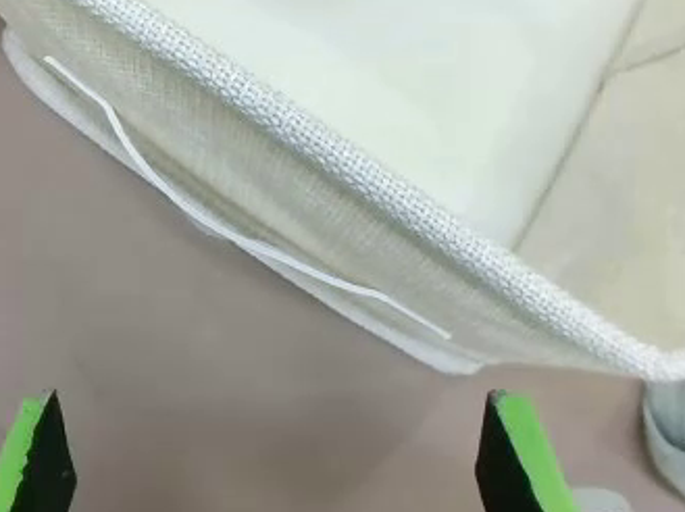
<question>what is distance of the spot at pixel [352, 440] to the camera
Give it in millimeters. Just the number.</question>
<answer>268</answer>
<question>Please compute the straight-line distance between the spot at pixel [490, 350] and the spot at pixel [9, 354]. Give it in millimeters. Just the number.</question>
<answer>159</answer>
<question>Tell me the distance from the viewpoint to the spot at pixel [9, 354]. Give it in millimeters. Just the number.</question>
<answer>241</answer>
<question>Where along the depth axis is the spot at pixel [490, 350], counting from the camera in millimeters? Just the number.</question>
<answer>209</answer>
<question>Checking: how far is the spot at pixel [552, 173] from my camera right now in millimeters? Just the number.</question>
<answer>295</answer>
